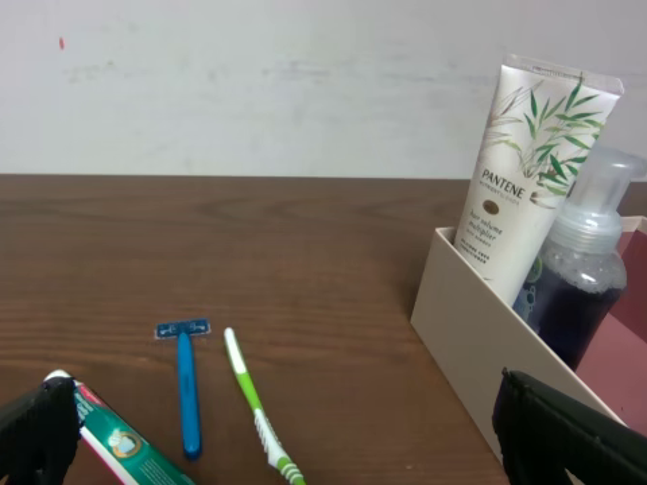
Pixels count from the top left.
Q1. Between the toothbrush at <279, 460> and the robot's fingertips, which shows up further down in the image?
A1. the toothbrush at <279, 460>

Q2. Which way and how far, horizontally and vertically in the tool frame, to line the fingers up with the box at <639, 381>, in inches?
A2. right 10.6 inches, then down 6.4 inches

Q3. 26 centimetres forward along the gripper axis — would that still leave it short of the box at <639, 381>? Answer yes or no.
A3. no

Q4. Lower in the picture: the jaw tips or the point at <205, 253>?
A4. the jaw tips

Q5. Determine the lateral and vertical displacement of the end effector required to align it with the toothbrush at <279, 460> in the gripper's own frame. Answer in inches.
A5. right 0.1 inches, then down 5.8 inches

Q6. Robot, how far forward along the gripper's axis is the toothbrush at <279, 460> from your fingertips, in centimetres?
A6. roughly 9.7 centimetres

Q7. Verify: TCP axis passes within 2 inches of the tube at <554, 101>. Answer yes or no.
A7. no

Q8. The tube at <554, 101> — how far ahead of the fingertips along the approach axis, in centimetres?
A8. roughly 17.4 centimetres

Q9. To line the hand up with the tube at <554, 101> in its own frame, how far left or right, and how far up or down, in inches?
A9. right 5.9 inches, then up 1.5 inches

